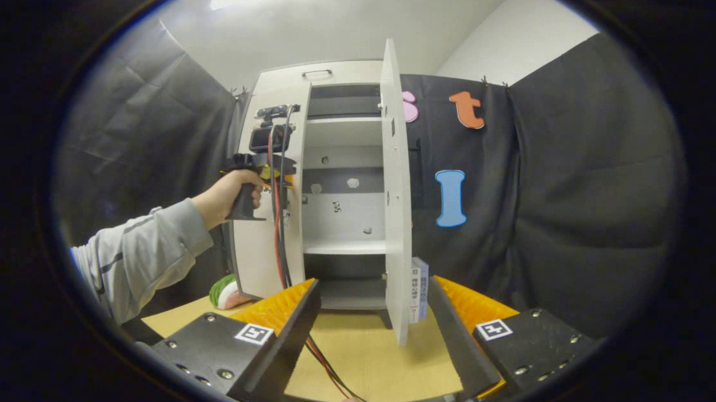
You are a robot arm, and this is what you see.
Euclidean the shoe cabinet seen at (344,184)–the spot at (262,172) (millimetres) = 541
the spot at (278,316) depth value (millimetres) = 94
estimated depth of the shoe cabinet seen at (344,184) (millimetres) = 884
